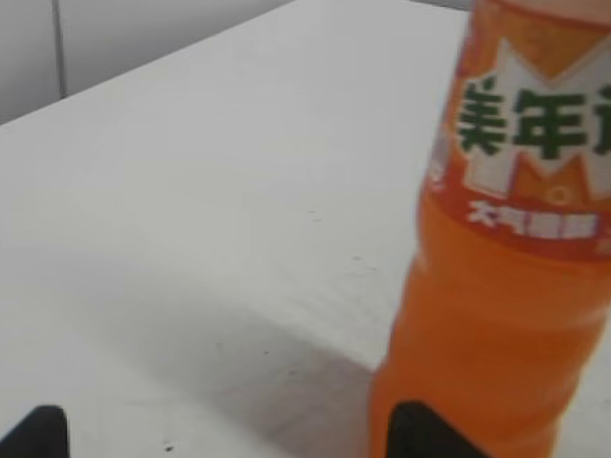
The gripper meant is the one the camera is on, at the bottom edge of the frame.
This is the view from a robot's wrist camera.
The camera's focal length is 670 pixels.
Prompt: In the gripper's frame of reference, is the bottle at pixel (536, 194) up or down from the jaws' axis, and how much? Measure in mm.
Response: You'd move 35 millimeters up.

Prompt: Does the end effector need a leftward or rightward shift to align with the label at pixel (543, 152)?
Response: That's right.

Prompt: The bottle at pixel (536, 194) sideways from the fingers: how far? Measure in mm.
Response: It's 68 millimeters right.

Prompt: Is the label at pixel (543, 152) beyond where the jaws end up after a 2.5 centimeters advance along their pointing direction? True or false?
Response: True

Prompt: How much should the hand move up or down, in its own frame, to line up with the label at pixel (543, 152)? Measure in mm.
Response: Shift 44 millimeters up.

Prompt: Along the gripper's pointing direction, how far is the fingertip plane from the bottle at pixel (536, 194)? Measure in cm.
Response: About 4.5 centimeters along the axis.

